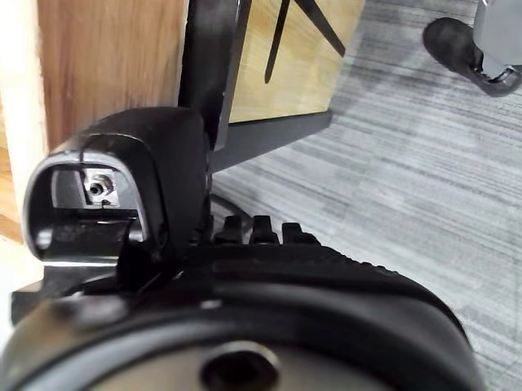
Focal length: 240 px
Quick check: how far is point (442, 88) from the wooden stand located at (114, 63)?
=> Approx. 66.7 cm
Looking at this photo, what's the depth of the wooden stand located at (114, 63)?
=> Approx. 8.0 cm
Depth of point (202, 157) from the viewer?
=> Approx. 8.2 cm
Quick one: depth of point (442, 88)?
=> Approx. 53.0 cm
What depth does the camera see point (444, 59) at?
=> Approx. 45.8 cm
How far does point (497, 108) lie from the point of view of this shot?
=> Approx. 49.4 cm
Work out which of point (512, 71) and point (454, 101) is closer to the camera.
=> Point (512, 71)
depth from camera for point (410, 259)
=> Approx. 63.9 cm
